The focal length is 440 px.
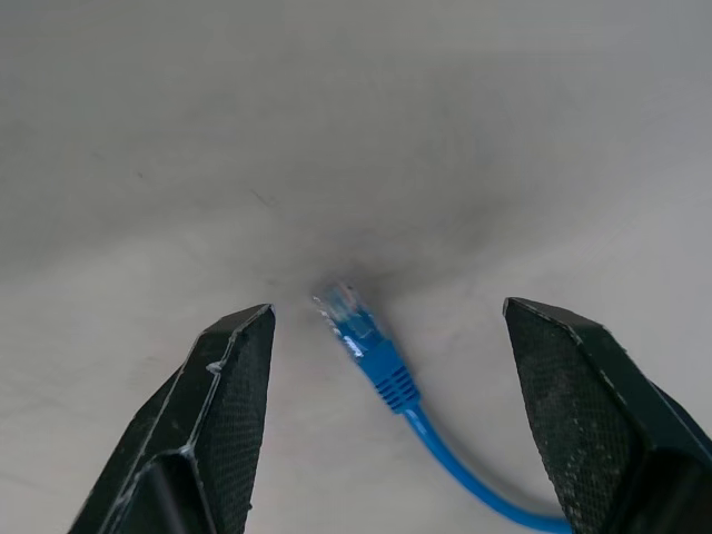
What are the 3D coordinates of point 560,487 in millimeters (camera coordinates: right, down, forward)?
(37, 39, 77)

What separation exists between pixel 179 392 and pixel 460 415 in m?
0.087

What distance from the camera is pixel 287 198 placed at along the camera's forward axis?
114 millimetres

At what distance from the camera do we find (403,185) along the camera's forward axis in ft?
0.402

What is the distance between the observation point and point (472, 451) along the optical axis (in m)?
0.127

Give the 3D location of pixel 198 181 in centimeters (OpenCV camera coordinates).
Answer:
(-3.7, -2.1, 10.8)

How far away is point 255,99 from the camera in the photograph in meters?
0.111

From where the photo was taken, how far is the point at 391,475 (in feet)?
0.394

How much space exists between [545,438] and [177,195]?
0.097 m

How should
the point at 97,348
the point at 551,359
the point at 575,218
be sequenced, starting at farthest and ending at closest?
the point at 575,218, the point at 97,348, the point at 551,359

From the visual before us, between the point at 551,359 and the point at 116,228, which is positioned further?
the point at 116,228

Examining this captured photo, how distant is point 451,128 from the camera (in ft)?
0.414

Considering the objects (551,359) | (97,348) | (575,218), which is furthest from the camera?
(575,218)

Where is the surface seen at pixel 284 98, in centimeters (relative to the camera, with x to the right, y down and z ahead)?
(-1.7, -4.3, 11.3)

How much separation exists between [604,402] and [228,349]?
0.058 metres

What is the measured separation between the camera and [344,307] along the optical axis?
118mm

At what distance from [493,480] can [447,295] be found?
2.25 inches

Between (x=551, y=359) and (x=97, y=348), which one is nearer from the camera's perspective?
(x=551, y=359)

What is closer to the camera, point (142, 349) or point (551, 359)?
point (551, 359)

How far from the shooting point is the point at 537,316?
0.281 ft

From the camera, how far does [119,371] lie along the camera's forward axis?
0.344ft

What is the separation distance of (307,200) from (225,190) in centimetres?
2.1

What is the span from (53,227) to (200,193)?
0.110 feet
